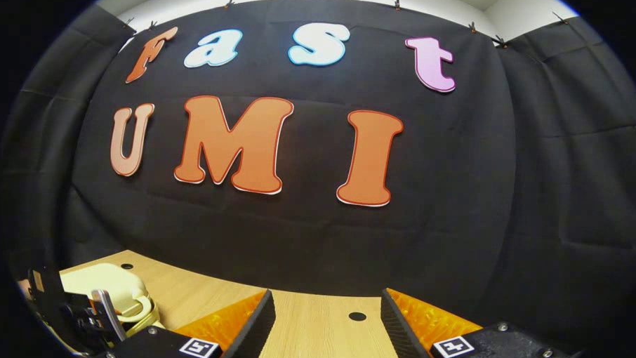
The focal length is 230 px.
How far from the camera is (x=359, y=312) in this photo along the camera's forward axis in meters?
0.581

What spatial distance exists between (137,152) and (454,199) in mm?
1112

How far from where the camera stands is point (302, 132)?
2.060 ft

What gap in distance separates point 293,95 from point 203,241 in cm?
59.0

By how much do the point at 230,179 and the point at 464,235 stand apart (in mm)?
783

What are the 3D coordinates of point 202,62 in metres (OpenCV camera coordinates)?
(-0.430, -0.499, 0.650)

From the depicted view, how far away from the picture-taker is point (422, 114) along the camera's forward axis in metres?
0.639

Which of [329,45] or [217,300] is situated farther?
[329,45]

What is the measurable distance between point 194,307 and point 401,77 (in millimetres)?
1025

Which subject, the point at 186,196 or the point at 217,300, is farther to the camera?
the point at 186,196

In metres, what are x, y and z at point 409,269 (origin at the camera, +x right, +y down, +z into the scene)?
(0.302, 0.335, 0.646)

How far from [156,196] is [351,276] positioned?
0.724 meters

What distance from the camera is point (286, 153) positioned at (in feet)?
2.049

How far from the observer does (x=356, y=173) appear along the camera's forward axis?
2.066 ft

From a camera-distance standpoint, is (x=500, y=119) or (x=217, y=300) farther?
(x=500, y=119)

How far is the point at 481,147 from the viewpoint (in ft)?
2.065

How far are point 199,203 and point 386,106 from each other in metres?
0.665

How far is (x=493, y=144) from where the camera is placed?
2.045 ft

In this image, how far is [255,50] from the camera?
65.2cm

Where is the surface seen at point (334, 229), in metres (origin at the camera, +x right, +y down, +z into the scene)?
(0.047, 0.164, 0.635)

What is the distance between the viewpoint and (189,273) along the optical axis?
658mm
